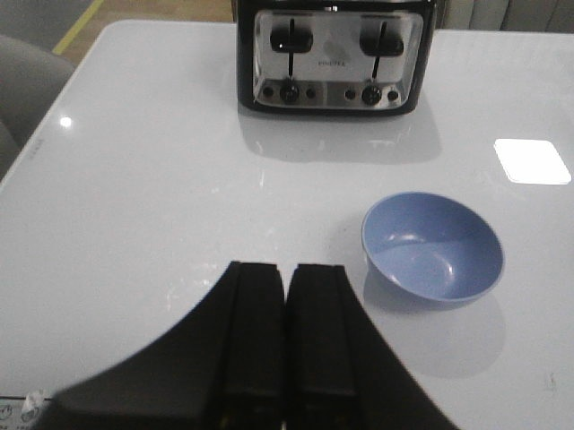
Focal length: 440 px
(1) Taking 22 cm as the threshold, is point (x=131, y=310) beyond it from the camera? (yes/no)
Solution: yes
(2) Taking 40 cm as the threshold, is point (x=54, y=104) beyond it from the camera? (yes/no)
Solution: yes
(3) Taking 22 cm as the threshold, is point (x=507, y=221) beyond it from the camera? (yes/no)
Solution: yes
(4) Taking 5 cm as the threshold, is point (x=232, y=339) beyond it from the camera? (yes/no)
Solution: yes
(5) Taking 24 cm as the threshold, is point (x=523, y=290) beyond it from the camera? (yes/no)
Solution: yes
(6) Taking 2.7 cm as the threshold, is point (x=50, y=403) beyond it from the camera? (yes/no)
Solution: yes
(7) the depth at point (x=425, y=241)? A rough figure will do.
Solution: 49 cm
(8) Using depth, how far is point (x=425, y=241) from point (x=523, y=290)? A rough figure will do.
Solution: 11 cm
